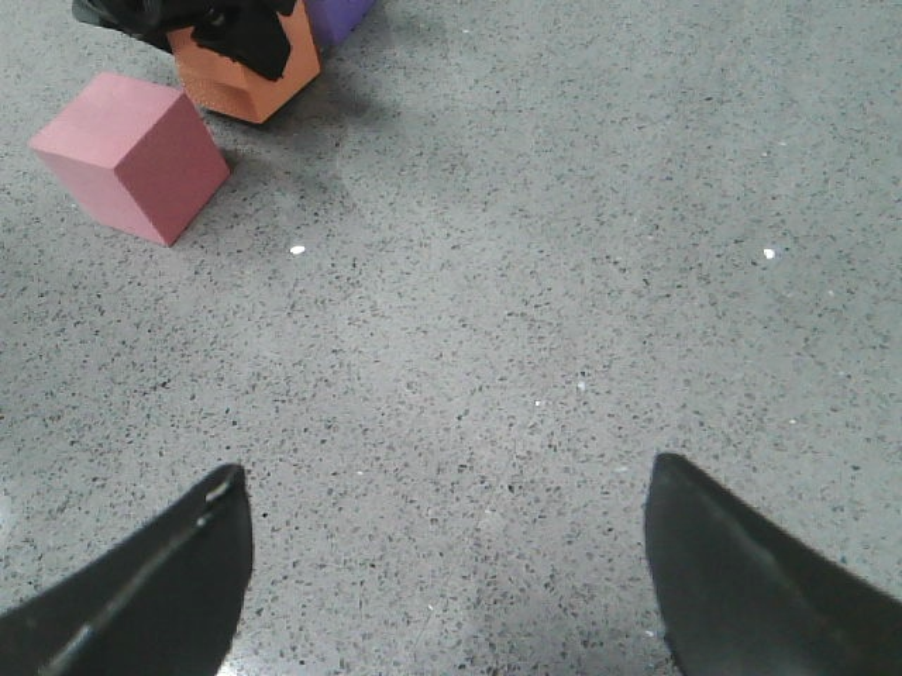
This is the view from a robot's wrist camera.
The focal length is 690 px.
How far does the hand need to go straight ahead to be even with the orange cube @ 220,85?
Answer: 32.5 cm
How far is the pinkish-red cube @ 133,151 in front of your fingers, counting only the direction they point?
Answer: 24.8 cm
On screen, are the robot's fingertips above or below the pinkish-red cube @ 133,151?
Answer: below
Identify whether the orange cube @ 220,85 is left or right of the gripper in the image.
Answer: left
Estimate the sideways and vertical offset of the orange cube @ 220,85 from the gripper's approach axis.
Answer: 13.5 cm to the left; 5.7 cm up
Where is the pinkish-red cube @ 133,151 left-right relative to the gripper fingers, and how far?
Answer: 15.7 cm to the left
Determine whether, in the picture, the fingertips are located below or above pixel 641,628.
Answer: above
